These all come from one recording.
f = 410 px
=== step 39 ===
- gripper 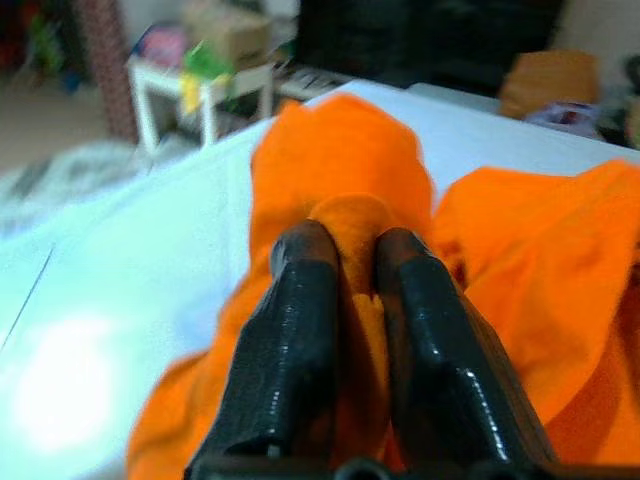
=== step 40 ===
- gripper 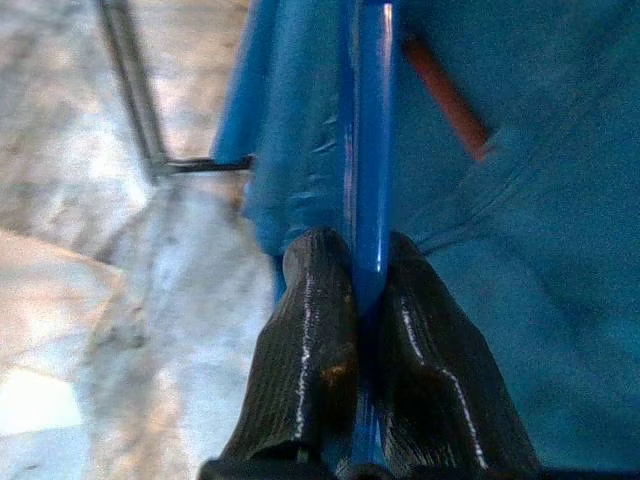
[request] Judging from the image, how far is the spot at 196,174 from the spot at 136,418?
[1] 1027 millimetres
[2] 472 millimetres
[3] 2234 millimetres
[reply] 2
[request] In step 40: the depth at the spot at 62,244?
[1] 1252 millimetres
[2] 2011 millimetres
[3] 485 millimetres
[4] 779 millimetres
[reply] 4
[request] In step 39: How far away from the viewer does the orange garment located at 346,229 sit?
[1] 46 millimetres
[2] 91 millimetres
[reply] 2
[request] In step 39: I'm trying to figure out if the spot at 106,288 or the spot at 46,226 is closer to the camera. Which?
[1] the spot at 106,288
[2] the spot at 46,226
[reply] 1
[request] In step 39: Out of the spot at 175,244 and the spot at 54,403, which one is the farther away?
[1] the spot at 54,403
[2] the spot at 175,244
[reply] 2
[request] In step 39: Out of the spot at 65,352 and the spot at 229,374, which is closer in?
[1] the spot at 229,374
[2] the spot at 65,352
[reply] 1
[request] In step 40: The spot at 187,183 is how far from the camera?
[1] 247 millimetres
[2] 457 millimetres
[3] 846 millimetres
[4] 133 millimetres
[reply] 3
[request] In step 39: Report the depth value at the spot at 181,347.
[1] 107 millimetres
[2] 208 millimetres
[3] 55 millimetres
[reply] 2
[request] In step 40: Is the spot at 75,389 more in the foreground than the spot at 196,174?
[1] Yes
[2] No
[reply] 1
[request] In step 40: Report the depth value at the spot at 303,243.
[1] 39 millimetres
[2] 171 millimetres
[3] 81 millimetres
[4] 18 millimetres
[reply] 3
